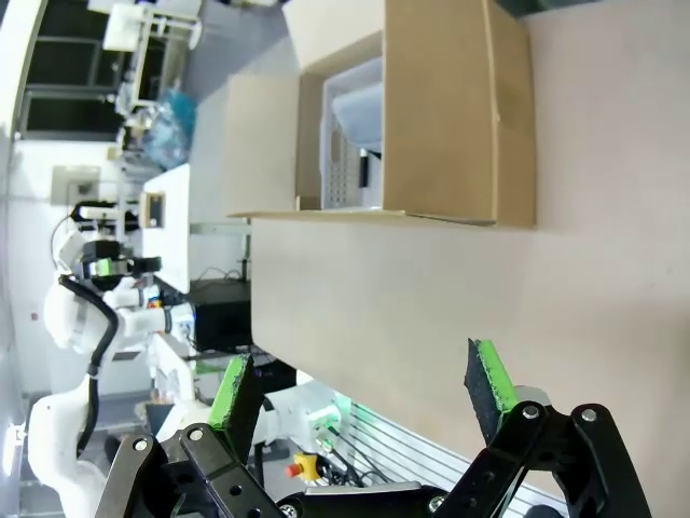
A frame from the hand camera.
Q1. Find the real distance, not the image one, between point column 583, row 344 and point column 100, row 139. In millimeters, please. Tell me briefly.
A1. It comes to 5593 mm.

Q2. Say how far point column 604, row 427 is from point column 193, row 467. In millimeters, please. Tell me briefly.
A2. approx 111 mm

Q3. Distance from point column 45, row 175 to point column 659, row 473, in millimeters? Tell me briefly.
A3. ~5663 mm

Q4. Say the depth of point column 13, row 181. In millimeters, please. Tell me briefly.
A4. It's roughly 3576 mm from the lens.

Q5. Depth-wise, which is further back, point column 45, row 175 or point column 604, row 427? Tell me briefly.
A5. Looks like point column 45, row 175.

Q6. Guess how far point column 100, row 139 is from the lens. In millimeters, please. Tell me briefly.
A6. Around 4340 mm.

